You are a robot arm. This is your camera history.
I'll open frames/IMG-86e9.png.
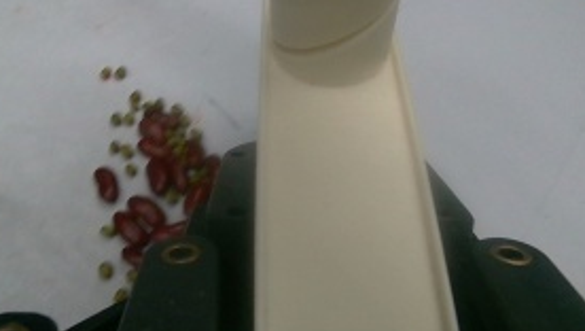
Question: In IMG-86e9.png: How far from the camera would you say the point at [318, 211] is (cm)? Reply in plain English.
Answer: The point at [318, 211] is at a depth of 8.1 cm.

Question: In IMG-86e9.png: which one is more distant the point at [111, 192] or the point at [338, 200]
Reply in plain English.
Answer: Comparing how far the point at [111, 192] and the point at [338, 200] are from the camera, the farther is the point at [111, 192].

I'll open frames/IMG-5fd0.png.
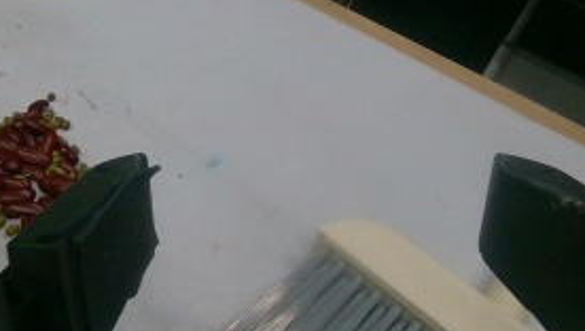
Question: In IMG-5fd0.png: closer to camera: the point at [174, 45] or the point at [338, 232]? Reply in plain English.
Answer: Of the point at [174, 45] and the point at [338, 232], the shallower in depth is the point at [338, 232].

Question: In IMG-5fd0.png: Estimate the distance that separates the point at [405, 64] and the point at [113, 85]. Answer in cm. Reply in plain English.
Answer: The distance separating the point at [405, 64] and the point at [113, 85] is roughly 26.4 cm.

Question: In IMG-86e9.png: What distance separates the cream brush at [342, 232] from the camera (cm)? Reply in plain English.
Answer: The photo places the cream brush at [342, 232] at a depth of 7.8 cm.

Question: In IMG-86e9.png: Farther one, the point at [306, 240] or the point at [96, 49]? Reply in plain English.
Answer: Between the point at [306, 240] and the point at [96, 49], the more distant from the lens is the point at [96, 49].

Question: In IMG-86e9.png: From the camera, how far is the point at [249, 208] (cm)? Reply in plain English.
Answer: The distance between the lens and the point at [249, 208] is 8.5 cm.

